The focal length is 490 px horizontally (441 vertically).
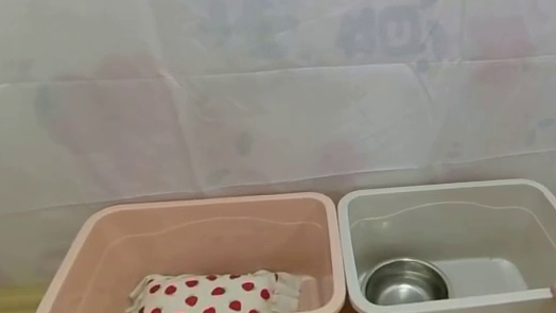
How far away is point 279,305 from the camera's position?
72.8cm

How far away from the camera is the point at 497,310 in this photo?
613 millimetres

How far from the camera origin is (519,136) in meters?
0.692

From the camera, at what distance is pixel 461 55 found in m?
0.609

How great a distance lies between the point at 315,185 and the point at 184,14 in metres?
0.320

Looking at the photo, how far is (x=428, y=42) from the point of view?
0.598 meters

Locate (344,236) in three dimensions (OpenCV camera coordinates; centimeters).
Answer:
(8.7, 11.5, 64.7)

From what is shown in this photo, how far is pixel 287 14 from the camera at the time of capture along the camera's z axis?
1.894 ft

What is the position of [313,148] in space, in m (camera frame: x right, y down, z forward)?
(0.051, -0.012, 0.704)

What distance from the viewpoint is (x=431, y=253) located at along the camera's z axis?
92.2cm

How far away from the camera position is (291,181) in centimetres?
74.0

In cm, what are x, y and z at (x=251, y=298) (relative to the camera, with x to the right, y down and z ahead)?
(-3.1, 21.3, 71.8)

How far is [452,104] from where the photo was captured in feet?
2.159
